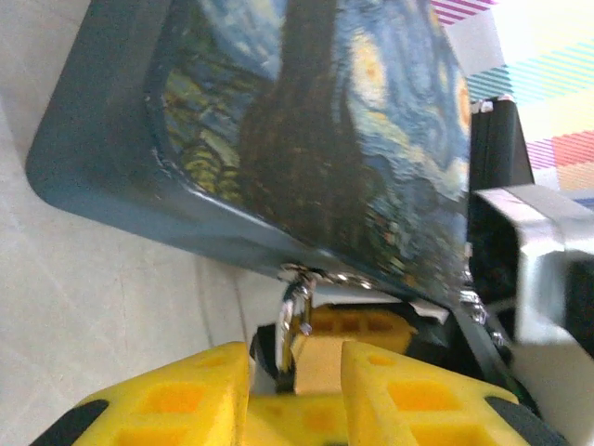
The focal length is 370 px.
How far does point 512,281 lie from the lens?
10.7 centimetres

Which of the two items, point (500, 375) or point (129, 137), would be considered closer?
point (129, 137)

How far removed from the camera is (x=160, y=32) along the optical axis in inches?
2.44

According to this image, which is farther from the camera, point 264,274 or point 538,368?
point 264,274

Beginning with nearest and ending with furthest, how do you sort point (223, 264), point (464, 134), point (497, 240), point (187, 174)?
point (187, 174)
point (497, 240)
point (223, 264)
point (464, 134)

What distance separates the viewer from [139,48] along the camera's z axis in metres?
0.067

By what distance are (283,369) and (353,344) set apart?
0.179ft

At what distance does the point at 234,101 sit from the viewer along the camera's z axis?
0.071m

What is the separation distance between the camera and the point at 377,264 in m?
0.112

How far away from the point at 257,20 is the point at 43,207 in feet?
0.275

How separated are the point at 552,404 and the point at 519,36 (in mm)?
463

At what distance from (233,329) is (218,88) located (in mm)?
120

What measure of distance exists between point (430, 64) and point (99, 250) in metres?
0.148

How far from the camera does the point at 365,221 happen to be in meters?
0.107

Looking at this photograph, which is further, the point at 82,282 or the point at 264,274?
the point at 264,274

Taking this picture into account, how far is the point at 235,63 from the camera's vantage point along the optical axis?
0.071 metres

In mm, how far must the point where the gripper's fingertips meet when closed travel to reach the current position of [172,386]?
33

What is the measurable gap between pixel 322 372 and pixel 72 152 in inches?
4.40

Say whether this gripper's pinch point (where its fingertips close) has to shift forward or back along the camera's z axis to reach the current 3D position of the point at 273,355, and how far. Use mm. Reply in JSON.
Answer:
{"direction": "forward", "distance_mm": 49}

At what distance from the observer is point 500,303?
11.8 cm

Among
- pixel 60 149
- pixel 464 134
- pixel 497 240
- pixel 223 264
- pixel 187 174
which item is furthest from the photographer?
pixel 464 134

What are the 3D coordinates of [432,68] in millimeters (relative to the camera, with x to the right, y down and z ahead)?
(61, -67, 156)

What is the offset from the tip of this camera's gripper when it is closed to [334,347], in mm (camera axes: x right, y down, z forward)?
(16, 13, 50)

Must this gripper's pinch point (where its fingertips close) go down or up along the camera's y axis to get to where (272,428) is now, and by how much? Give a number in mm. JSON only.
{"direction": "down", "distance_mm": 26}

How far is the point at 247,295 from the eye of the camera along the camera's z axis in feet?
0.559

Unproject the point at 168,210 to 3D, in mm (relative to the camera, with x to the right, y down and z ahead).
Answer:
(-28, -3, 82)

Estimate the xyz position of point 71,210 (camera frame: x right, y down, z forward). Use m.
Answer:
(-0.067, -0.004, 0.110)
